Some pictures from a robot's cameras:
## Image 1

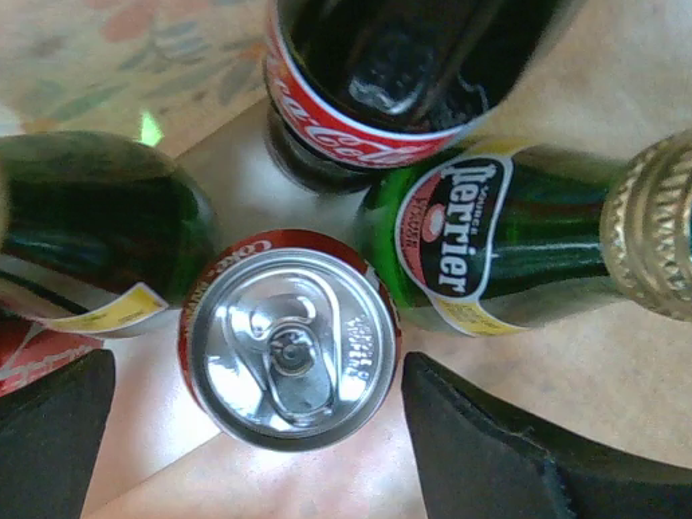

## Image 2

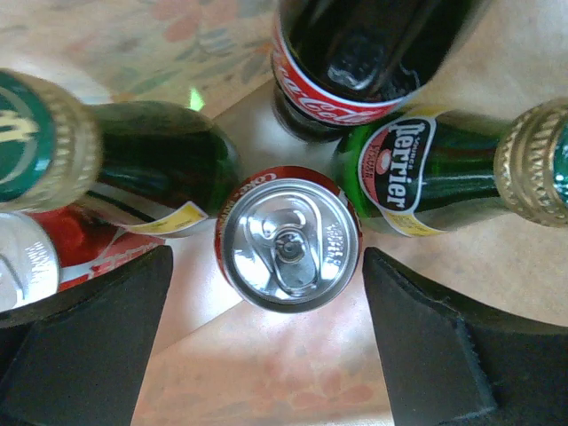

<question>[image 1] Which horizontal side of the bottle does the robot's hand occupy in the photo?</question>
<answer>Left.</answer>
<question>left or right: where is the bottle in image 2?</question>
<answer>Right.</answer>
